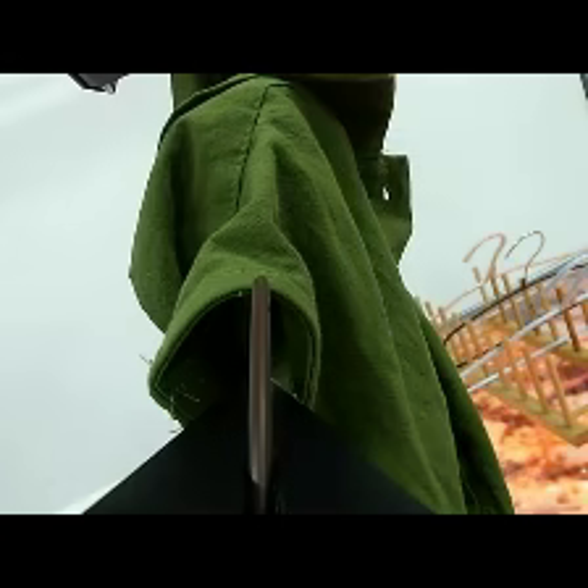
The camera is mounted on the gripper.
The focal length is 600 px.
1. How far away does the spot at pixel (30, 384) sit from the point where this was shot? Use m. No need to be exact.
around 0.91 m
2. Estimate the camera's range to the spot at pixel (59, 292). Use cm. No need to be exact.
around 89 cm
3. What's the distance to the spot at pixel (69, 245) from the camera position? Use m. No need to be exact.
around 0.88 m
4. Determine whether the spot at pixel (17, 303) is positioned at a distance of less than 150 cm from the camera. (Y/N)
Y
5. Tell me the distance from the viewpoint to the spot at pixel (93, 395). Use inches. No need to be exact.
around 36 in
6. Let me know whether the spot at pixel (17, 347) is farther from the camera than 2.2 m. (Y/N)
N
